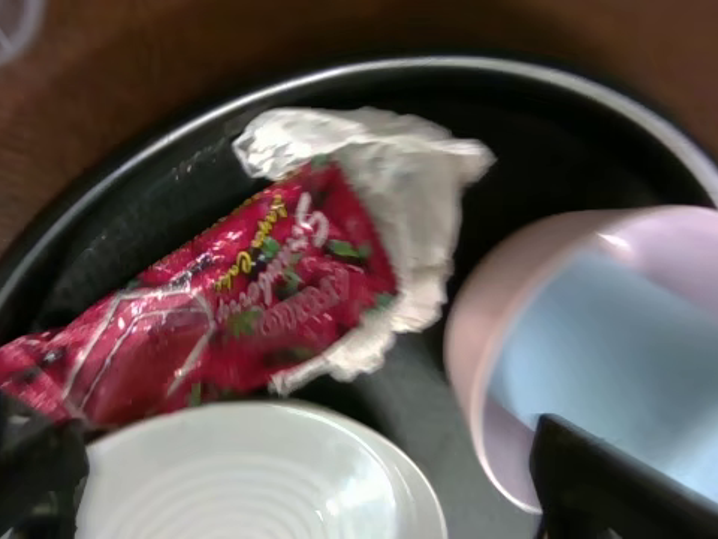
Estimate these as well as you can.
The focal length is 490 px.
(1) If a box is put right beside the light blue cup located at (621, 361) on its left-hand side in the picture, is it horizontally closer to the red snack wrapper located at (249, 300) than the light blue cup located at (621, 361) is?
Solution: yes
(2) If someone pokes the right side of the red snack wrapper located at (249, 300) from the camera's perspective, does it slide farther or closer with respect to the light blue cup located at (621, 361)?
Solution: farther
